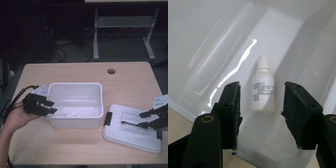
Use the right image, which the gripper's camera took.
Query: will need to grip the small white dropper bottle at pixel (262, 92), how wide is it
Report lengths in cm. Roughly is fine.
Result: 3 cm
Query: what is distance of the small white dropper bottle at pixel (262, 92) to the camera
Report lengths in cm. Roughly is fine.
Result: 21 cm
